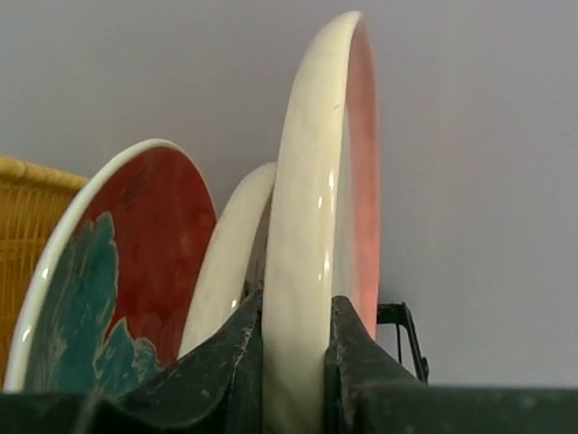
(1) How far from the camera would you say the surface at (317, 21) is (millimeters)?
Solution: Roughly 261 mm
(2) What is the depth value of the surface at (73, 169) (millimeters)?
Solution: Roughly 313 mm
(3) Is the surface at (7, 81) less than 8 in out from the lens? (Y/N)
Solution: N
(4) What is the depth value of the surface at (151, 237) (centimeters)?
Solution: Roughly 26.4 cm
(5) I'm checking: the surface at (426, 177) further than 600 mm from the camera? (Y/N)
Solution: N
